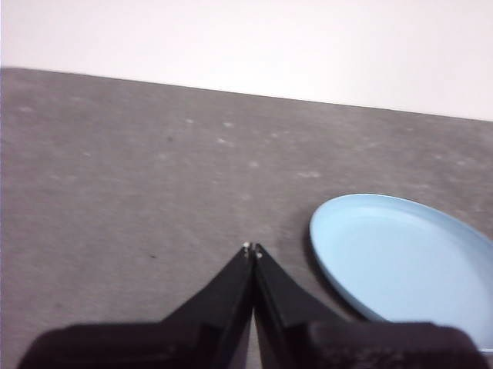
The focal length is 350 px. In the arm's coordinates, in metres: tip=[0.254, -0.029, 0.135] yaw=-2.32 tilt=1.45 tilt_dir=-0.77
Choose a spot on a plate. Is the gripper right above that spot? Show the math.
Plate: at (404, 269)
Going straight down, the gripper lands: below the picture
Gap right in the picture ≈ 0.168 m
Gap up in the picture ≈ 0.157 m
Picture right, in the arm's axes = (cos(yaw), sin(yaw)) = (cos(-2.32), sin(-2.32)) = (-0.681, -0.732)
Picture up, in the arm's axes = (-sin(yaw), cos(yaw)) = (0.732, -0.681)
Move = gap right × picture right + gap up × picture up = 0.168 × (-0.681, -0.732) + 0.157 × (0.732, -0.681) = (0.001, -0.230) m
Target = tip + move = (0.254, -0.029) + (0.001, -0.230) = (0.255, -0.259) m
Length of the move = √(0.001² + (-0.230)²) = 0.230 m
Lined up (within 0.02 m)? 0.230 ≥ 0.02, so no
